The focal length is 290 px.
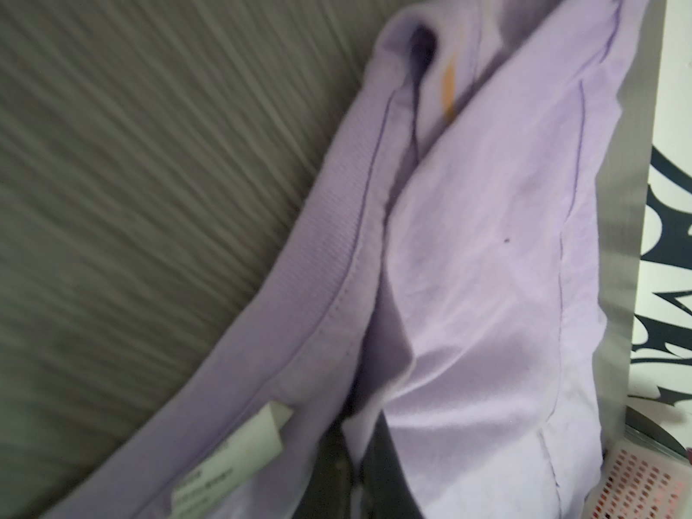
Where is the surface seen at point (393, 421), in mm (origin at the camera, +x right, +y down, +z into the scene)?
(17, 54, 106)

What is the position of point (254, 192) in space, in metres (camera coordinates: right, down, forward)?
(-0.021, -0.014, 0.066)

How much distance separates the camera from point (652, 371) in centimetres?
50.6

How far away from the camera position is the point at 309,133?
69 mm

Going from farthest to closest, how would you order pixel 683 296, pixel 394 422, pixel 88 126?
pixel 683 296
pixel 394 422
pixel 88 126

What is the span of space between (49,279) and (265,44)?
5.7 centimetres

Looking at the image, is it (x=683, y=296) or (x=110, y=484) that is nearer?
(x=110, y=484)

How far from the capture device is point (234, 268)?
2.68 inches

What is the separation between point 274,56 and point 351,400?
3.36 inches

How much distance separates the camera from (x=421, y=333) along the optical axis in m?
0.098

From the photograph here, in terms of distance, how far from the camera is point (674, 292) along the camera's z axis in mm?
360

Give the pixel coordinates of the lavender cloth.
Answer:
[466,292]

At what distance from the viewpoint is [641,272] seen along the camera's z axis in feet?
1.211

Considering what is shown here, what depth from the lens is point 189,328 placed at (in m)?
0.066

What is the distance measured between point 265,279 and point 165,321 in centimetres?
2.2

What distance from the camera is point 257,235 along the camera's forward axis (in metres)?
0.069

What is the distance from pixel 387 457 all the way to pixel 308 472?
2.4 cm

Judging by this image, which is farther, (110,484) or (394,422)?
(394,422)
